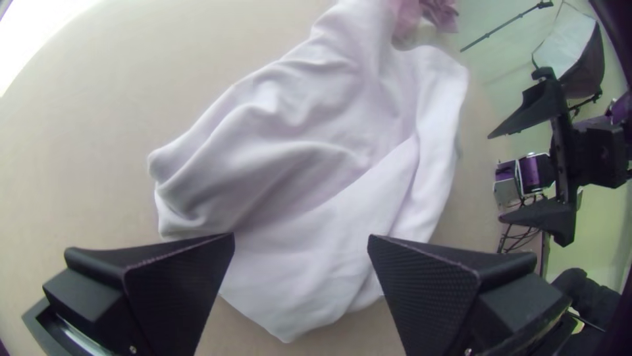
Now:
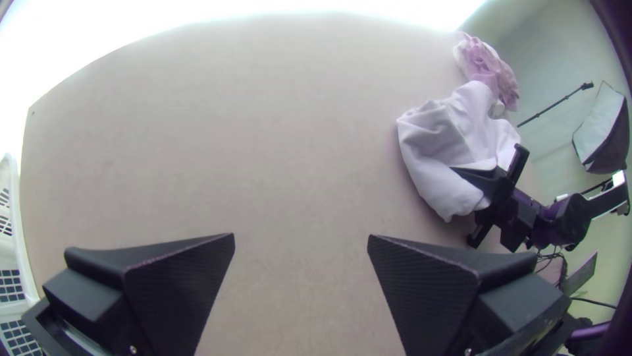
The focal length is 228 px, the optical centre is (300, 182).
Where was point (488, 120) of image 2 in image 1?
[394, 60]
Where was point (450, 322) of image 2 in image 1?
on the gripper
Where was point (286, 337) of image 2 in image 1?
out of view
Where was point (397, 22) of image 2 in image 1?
out of view
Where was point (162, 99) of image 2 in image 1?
out of view
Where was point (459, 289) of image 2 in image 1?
on the gripper
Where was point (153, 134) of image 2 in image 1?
out of view
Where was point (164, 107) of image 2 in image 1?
out of view
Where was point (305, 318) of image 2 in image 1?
out of view
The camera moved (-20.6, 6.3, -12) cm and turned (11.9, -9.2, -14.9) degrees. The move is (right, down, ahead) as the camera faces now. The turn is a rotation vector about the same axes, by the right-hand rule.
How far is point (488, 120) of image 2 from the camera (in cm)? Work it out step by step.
In image 1: (394, 60)
Lens distortion: too large to triangulate
Depth ≈ 31.0 cm
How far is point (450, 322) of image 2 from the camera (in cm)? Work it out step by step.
In image 1: it moves with the camera, so can't triangulate
Depth ≈ 4.5 cm
